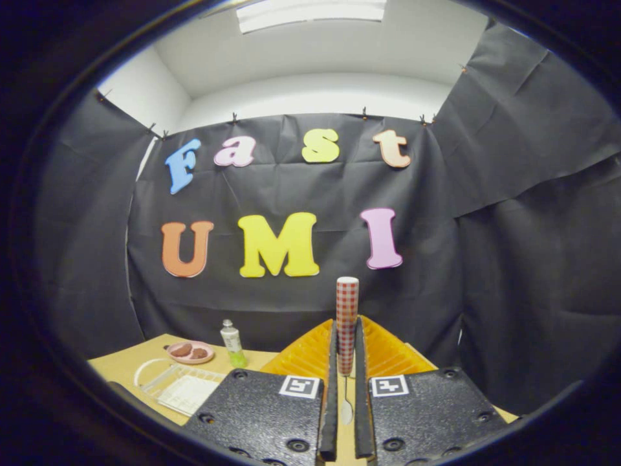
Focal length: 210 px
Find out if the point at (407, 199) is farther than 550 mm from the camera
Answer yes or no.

yes

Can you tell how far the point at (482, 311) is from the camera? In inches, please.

24.6 in

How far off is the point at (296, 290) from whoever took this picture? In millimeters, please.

874 mm

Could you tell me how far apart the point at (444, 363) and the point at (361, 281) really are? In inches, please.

29.6 in

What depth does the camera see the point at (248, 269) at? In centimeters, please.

90.1 cm

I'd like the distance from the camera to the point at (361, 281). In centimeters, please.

87.3 cm

